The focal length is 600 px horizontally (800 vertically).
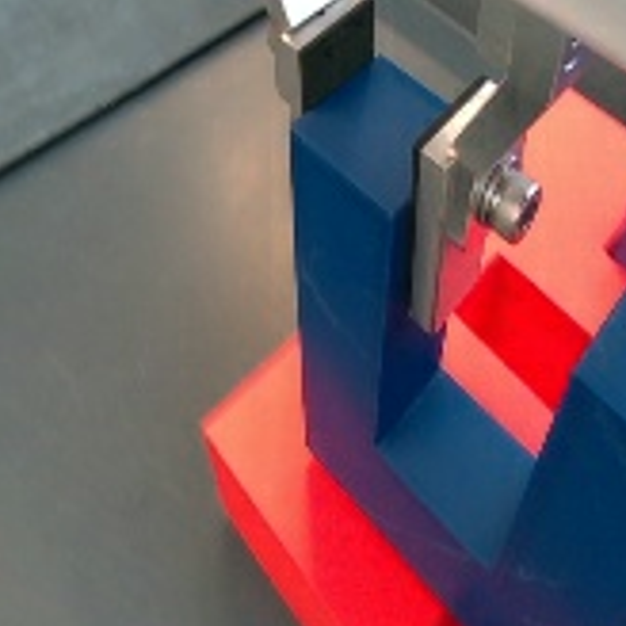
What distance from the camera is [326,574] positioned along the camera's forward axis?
0.618ft

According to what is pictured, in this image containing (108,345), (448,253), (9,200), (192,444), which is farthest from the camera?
(9,200)

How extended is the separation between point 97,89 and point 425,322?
1.028ft

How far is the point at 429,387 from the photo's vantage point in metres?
0.181

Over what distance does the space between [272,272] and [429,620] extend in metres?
0.178

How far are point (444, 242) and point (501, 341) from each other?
16.7 centimetres

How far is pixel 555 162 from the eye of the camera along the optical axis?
0.280 meters

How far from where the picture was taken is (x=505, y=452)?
170 millimetres

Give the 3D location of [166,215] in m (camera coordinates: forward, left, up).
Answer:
(0.346, 0.083, 0.041)

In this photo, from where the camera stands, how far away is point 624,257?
0.801ft

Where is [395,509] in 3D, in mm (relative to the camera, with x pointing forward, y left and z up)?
(177, -25, -45)

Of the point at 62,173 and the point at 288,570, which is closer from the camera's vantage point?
the point at 288,570

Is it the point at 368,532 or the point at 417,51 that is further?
the point at 417,51

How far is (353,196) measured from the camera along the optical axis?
127mm

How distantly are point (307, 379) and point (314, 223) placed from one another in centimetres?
5.0

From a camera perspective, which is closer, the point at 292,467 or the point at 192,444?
the point at 292,467

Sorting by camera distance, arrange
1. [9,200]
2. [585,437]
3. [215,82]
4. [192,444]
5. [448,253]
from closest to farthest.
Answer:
[585,437] → [448,253] → [192,444] → [9,200] → [215,82]

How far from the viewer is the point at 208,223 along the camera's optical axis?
0.343 meters

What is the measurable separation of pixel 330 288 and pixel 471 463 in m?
0.059

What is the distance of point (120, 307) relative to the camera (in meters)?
0.315

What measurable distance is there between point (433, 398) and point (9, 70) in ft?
1.016

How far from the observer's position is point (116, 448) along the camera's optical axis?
0.901 ft

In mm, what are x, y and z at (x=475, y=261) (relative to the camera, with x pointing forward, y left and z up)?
(134, -37, 9)
